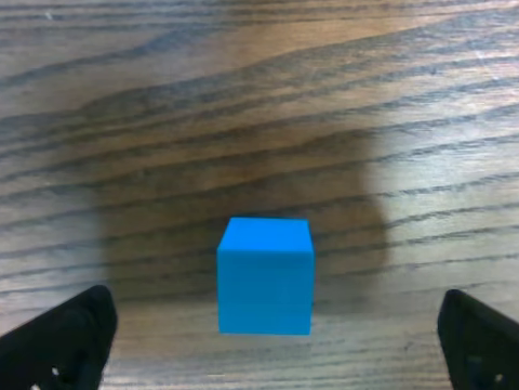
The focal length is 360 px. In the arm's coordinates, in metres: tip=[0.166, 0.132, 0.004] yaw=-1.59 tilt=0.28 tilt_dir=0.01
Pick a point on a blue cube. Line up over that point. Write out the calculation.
Blue cube: at (264, 275)
Going straight down, the gripper lands at: (276, 307)
Gap right in the image ≈ -0.003 m
Gap up in the image ≈ 0.011 m
Image right, in the arm's axes = (cos(yaw), sin(yaw)) = (cos(-1.59), sin(-1.59)) = (-0.019, -1.000)
Image up, in the arm's axes = (-sin(yaw), cos(yaw)) = (1.000, -0.019)
Move = gap right · image right + gap up · image up = -0.003 · (-0.019, -1.000) + 0.011 · (1.000, -0.019) = (0.011, 0.003) m
Goal = tip + move = (0.166, 0.132) + (0.011, 0.003) = (0.177, 0.135) m
Distance to move = √(0.011² + 0.003²) = 0.011 m
Lined up to begin with (within 0.02 m)? 0.011 < 0.02, so yes
